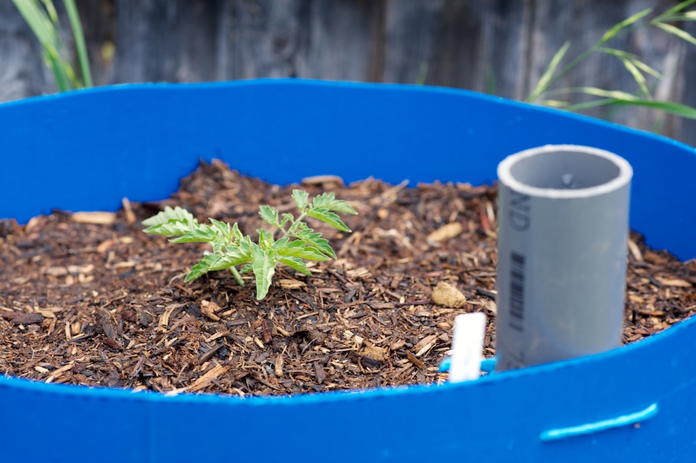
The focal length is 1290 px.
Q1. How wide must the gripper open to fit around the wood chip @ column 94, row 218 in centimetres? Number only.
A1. 0.8

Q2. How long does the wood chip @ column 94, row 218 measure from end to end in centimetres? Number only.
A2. 3.1

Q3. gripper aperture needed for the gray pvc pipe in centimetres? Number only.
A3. 5.4

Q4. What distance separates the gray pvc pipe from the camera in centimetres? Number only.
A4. 54.3

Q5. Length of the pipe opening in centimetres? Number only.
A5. 5.9

